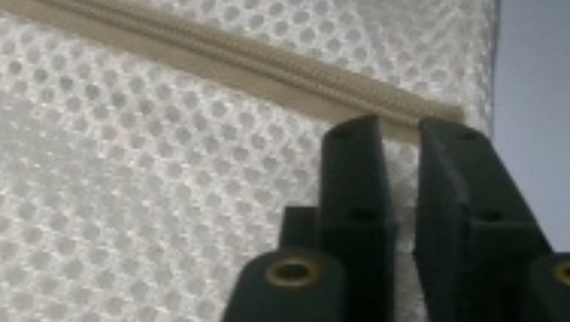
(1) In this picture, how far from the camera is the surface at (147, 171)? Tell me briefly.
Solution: The depth of the surface at (147, 171) is 0.110 m.
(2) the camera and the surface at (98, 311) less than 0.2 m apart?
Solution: Yes.
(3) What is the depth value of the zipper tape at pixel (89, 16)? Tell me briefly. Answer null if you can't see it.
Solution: The z-distance from the camera to the zipper tape at pixel (89, 16) is 0.125 m.
